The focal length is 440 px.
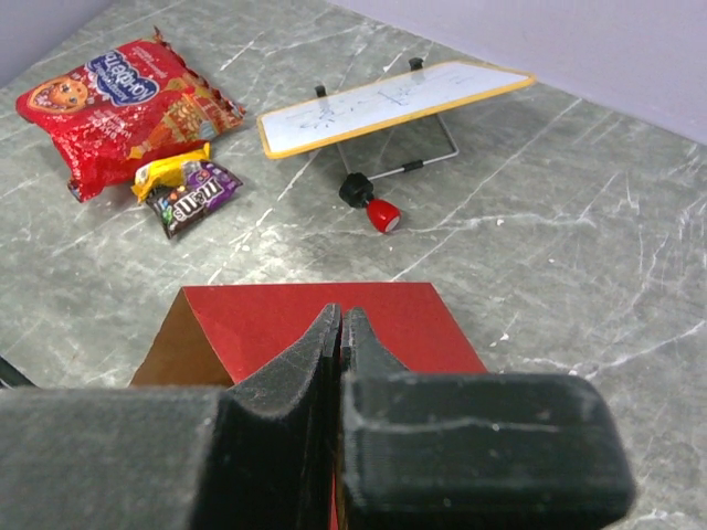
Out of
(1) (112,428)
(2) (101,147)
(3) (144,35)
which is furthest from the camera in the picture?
(3) (144,35)

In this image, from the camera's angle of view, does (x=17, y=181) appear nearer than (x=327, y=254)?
No

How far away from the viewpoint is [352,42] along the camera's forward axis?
691mm

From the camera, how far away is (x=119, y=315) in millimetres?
501

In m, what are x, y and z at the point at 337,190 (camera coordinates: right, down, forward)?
(-0.032, -0.093, 0.568)

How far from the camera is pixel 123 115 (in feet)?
1.773

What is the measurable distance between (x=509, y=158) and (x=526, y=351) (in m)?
0.263

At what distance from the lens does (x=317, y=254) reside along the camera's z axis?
20.75 inches

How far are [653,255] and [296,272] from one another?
42.6cm

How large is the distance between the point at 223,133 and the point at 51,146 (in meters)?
0.251

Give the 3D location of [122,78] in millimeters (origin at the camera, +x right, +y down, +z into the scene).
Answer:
(-320, -244, 574)

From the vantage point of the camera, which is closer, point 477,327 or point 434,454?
point 434,454

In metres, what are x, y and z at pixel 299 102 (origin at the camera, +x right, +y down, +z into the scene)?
(-0.091, -0.235, 0.637)

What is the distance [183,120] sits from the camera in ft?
1.857

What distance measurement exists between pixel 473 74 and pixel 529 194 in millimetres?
166

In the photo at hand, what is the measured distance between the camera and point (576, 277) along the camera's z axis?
1.653 feet

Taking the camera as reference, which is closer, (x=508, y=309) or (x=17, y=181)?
(x=508, y=309)

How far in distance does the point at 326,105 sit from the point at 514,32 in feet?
0.975

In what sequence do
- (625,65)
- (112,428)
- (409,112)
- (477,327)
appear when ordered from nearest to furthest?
1. (112,428)
2. (409,112)
3. (477,327)
4. (625,65)

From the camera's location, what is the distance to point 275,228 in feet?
1.788

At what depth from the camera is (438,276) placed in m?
0.510

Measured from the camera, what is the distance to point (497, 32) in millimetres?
628

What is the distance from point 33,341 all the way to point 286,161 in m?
0.369
